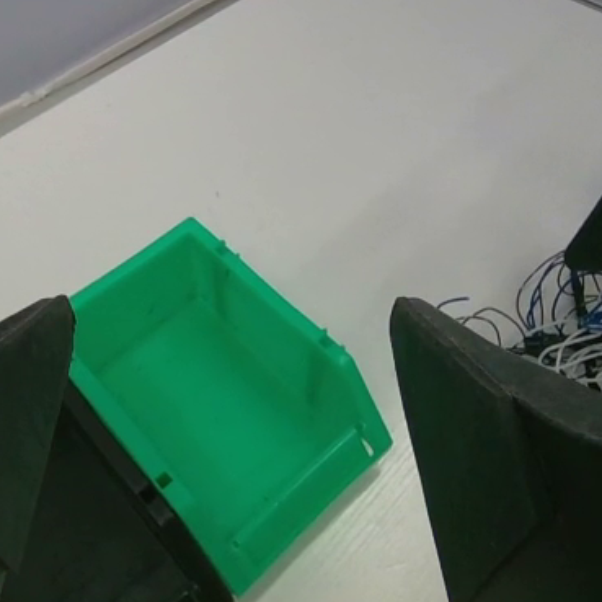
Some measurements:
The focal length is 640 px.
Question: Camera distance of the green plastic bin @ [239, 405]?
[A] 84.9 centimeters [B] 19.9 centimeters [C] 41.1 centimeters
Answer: C

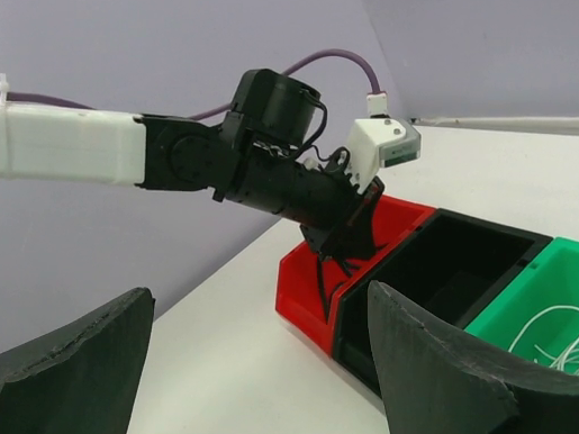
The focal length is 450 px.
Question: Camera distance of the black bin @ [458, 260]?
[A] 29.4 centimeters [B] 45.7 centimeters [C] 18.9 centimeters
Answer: B

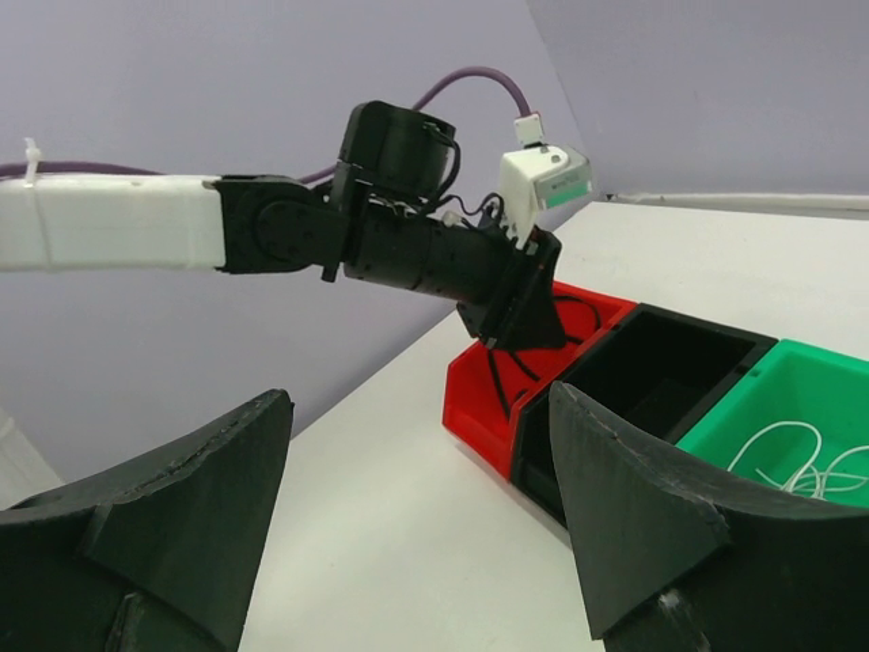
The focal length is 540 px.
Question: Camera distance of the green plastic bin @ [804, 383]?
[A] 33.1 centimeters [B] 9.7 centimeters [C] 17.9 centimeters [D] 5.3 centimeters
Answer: A

